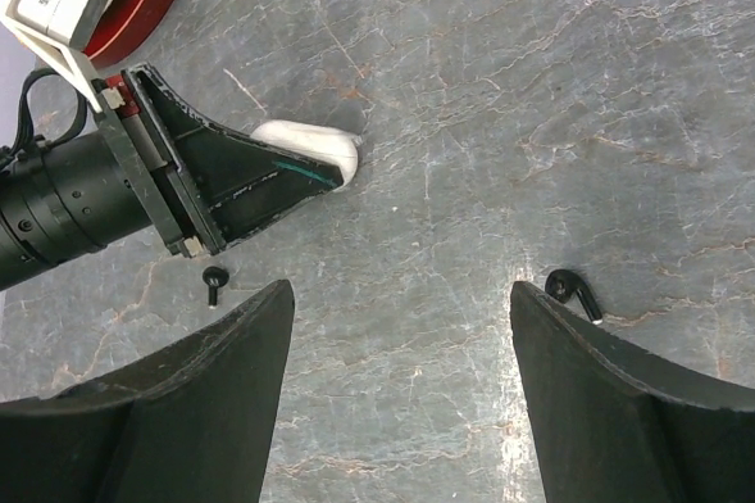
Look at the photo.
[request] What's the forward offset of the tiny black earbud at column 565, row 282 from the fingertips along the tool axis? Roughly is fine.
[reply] 5 centimetres
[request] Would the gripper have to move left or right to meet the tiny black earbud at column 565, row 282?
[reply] right
